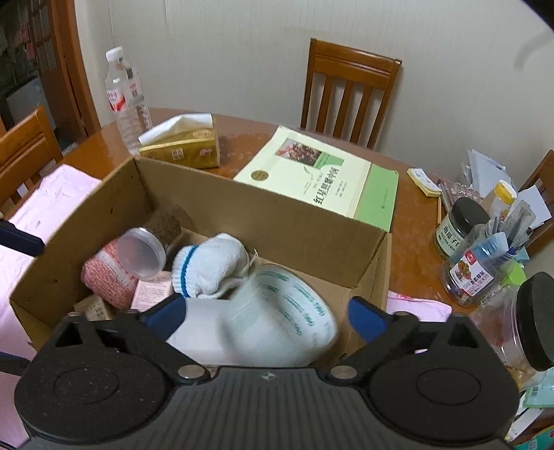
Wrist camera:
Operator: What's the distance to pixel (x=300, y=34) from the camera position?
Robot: 83.7 centimetres
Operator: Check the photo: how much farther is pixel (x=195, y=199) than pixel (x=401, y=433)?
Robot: 24.0 centimetres
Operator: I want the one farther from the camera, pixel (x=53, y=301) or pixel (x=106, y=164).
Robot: pixel (x=106, y=164)
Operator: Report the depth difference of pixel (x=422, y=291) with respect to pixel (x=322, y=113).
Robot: -76.5 centimetres
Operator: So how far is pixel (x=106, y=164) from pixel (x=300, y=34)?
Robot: 93.9 centimetres
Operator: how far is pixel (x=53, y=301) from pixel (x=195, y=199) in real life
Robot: 19.7 centimetres
